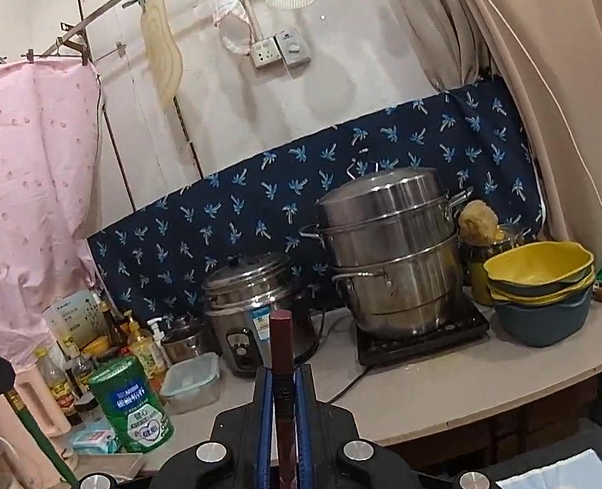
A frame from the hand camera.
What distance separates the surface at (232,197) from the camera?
It's roughly 108.8 centimeters from the lens.
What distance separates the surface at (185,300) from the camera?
It's roughly 120.3 centimeters from the lens.
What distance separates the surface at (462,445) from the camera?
It's roughly 62.6 centimeters from the lens.
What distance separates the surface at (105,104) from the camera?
It's roughly 119.5 centimeters from the lens.
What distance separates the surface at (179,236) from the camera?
It's roughly 113.7 centimeters from the lens.
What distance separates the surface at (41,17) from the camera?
It's roughly 112.9 centimeters from the lens.
